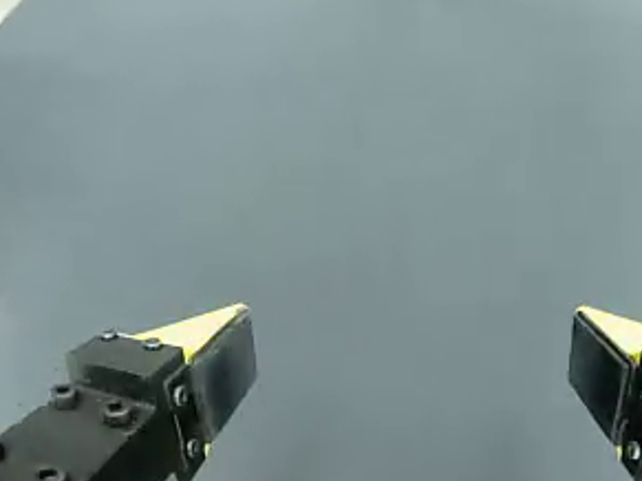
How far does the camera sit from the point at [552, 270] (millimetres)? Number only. 257
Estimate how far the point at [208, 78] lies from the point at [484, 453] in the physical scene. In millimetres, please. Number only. 337
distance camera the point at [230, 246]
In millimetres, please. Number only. 301
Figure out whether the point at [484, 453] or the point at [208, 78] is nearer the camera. point at [484, 453]
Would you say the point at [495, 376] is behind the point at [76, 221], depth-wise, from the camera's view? no
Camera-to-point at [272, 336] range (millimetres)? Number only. 272
